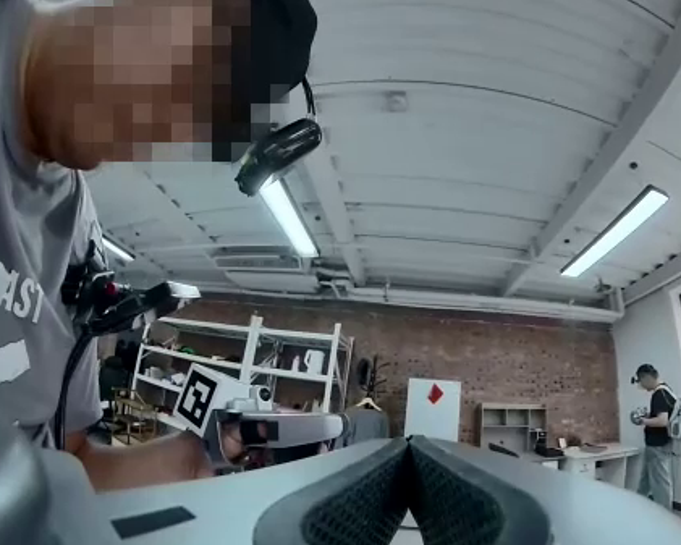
[request] farther from camera: the surface at (612, 401) than the surface at (607, 206)?
[reply] Yes
[request] Determine whether the surface at (358, 269) is positioned farther from the camera than the surface at (194, 342).
[reply] No
[request] Length of the straight line joining the surface at (358, 269) and the surface at (364, 350)?
[reply] I get 104 cm.
[request] Tell me the distance between the camera and the surface at (364, 350).
[reply] 305 cm, roughly.
[request] please estimate depth for the surface at (233, 354)
[reply] It's 343 cm away.
[request] Give me the depth of the surface at (253, 253).
[reply] That's 307 cm.
